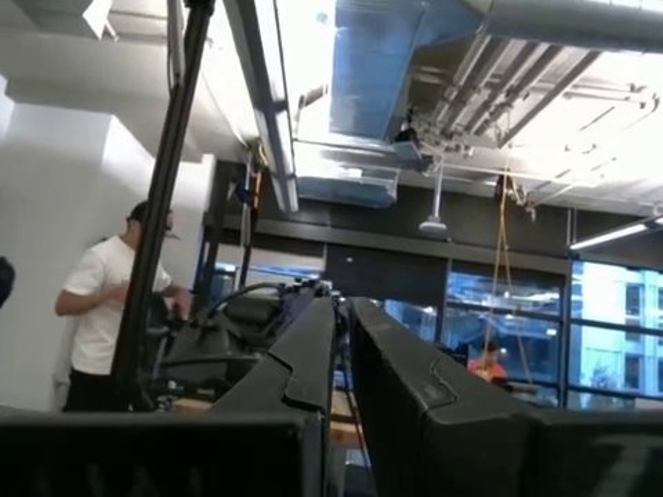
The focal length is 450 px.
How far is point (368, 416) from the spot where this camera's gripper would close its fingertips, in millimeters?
27

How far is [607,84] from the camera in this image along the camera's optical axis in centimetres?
312.8

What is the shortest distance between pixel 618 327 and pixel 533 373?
3.286 feet

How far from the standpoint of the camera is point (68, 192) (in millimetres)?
3730

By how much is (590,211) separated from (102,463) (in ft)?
18.603

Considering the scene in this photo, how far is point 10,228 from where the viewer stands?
3656 millimetres

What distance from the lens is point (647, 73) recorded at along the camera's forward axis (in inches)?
117.14

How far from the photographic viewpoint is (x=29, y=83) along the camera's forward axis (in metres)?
3.765

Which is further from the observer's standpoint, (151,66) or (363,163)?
(363,163)

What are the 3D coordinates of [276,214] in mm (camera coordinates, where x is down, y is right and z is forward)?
(-367, -598, 4884)

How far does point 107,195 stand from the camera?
3.877 m

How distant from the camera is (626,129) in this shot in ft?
11.482

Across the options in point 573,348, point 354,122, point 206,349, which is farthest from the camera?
point 573,348

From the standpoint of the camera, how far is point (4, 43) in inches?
128.00

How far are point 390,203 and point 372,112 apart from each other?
1836 millimetres

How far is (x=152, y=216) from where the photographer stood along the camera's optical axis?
2.671 feet

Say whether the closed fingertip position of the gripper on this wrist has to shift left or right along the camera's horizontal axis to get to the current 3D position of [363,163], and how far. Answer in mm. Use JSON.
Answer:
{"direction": "right", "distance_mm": 269}

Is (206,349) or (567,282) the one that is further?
(567,282)

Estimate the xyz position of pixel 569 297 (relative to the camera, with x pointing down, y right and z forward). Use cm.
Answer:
(50.1, 242.7, 474.1)

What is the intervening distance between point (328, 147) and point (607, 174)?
253.8 cm

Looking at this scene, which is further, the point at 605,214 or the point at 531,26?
the point at 605,214

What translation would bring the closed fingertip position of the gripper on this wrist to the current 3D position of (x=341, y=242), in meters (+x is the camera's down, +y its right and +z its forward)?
(-0.085, 0.098, 4.731)

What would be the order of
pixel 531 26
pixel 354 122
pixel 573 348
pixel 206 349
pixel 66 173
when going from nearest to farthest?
pixel 206 349
pixel 531 26
pixel 354 122
pixel 66 173
pixel 573 348

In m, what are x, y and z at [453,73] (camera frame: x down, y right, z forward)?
(-1.218, 0.848, 3.184)

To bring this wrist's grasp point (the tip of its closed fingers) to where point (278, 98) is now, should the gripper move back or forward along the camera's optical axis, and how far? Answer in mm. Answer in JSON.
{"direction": "forward", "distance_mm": 2577}

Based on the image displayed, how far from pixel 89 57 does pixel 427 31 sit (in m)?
2.570

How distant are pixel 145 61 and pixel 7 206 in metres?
1.789
